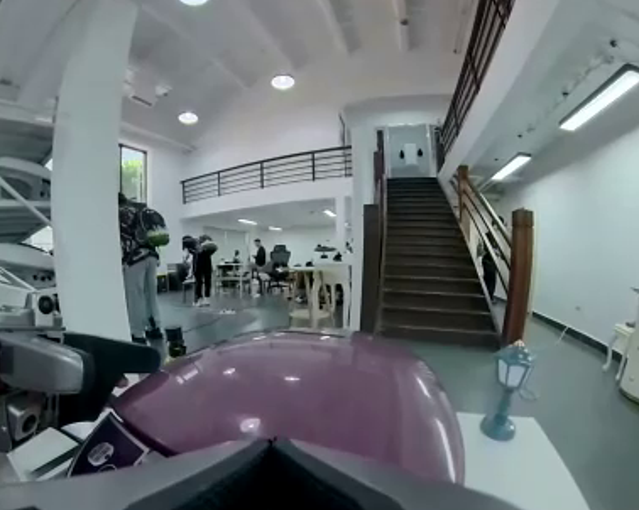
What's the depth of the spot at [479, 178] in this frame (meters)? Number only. 4.62
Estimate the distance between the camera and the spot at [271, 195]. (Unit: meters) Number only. 7.08
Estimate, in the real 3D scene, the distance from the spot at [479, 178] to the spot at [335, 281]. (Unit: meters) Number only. 3.90
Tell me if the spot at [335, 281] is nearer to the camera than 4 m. yes
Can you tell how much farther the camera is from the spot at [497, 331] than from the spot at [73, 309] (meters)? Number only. 1.47
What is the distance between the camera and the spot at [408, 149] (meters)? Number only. 7.95
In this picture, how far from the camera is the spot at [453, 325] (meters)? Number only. 2.49
